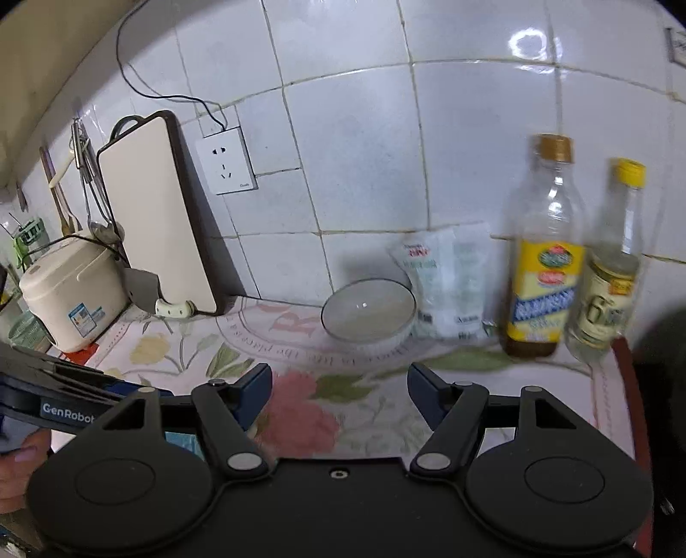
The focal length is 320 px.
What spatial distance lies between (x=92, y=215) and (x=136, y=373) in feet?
1.427

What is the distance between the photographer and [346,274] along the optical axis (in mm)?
462

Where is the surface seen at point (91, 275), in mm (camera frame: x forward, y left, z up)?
(543, 537, 50)

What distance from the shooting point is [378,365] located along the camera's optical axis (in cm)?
38.0

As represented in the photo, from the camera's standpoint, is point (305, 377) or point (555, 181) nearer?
point (555, 181)

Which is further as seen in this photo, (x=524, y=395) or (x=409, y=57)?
(x=409, y=57)

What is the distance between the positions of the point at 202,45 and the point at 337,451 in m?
0.529

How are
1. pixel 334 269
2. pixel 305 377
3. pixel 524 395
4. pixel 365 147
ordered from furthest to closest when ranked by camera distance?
pixel 334 269 → pixel 305 377 → pixel 365 147 → pixel 524 395

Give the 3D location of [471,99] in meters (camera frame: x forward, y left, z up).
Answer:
(0.257, -0.134, 0.201)

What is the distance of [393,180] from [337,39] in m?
0.180

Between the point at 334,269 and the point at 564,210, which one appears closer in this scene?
the point at 564,210

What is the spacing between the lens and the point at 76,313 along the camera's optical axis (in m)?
0.514

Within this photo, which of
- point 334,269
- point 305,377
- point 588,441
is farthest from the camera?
point 334,269

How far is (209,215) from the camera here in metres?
0.491

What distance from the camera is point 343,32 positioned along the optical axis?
253 millimetres

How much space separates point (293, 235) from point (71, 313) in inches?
20.46

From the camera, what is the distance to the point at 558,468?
0.047 m

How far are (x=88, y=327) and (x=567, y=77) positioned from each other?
897 mm

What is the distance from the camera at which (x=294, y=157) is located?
0.376 m

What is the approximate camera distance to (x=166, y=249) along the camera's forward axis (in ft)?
1.705

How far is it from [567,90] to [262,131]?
1.195 feet

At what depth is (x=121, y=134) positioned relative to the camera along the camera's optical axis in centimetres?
42.0

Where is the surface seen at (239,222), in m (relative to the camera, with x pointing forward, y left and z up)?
(0.478, 0.157, 0.121)
